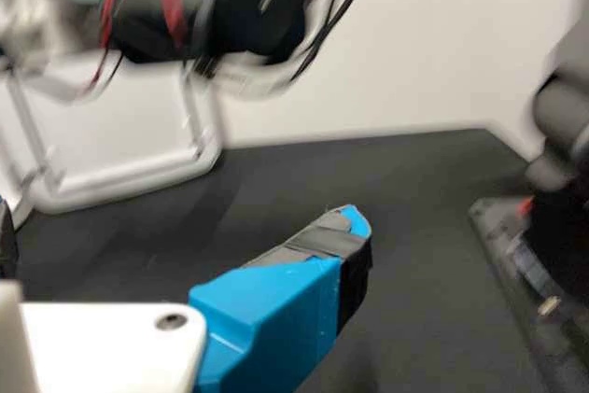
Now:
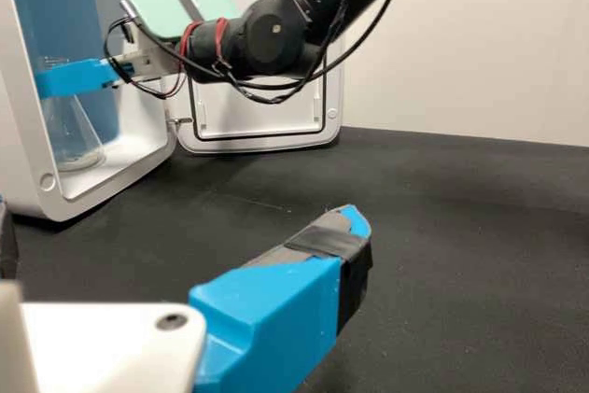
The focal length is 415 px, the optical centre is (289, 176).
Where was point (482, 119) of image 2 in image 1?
[362, 117]
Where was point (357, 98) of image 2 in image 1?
[239, 115]
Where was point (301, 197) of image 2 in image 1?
[167, 242]
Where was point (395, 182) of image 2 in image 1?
[272, 203]
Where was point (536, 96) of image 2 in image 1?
[406, 87]
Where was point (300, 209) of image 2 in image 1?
[163, 258]
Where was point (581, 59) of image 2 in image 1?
[440, 45]
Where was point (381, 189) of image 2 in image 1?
[256, 215]
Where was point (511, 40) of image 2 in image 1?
[372, 36]
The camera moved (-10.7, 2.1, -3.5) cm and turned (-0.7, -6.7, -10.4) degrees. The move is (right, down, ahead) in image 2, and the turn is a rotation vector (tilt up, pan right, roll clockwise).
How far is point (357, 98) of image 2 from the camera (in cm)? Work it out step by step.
Same point in image 1: (239, 115)
Lens distortion: small
Without the rotation = (239, 115) rotated by (0.7, 6.7, 10.4) degrees = (300, 107)
Shift in x = 300 − 357 = -57 px
Pixels from centre = 300 − 289 = 11 px
Depth = (focal length × move right − pixels from centre × move ahead) ÷ shift = (415 × (-10.7) − 11 × (-3.5)) ÷ (-57) = (-4440.5 − (-38.5)) ÷ (-57) = -4402 ÷ (-57) = 77.2 cm
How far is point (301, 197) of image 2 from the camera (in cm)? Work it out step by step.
Same point in image 1: (167, 242)
Lens distortion: small
Without the rotation = (167, 242) rotated by (0.7, 6.7, 10.4) degrees = (209, 217)
Shift in x = 209 − 301 = -92 px
Pixels from centre = 209 − 289 = -80 px
Depth = (focal length × move right − pixels from centre × move ahead) ÷ shift = (415 × (-10.7) − (-80) × (-3.5)) ÷ (-92) = (-4440.5 − 280) ÷ (-92) = -4720.5 ÷ (-92) = 51.3 cm
